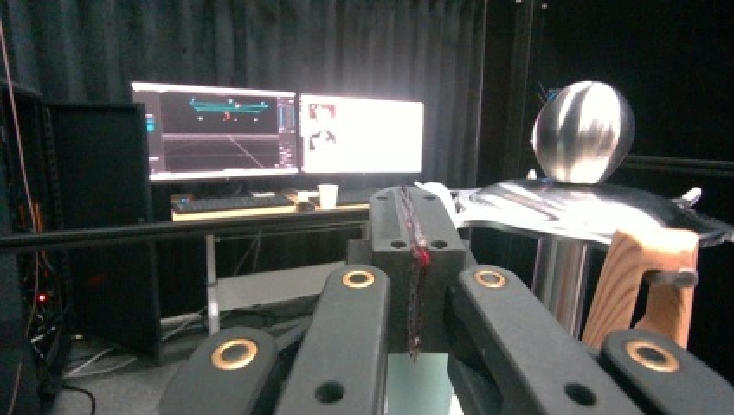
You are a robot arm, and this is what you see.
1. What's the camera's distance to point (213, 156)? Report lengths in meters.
1.444 meters
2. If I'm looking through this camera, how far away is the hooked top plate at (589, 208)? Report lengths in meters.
0.113 meters
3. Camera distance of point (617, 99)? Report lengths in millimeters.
125 millimeters
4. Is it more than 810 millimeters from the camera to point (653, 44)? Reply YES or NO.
YES
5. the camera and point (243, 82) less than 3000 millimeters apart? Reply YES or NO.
YES
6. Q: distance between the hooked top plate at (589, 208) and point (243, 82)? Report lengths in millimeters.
1924 millimeters
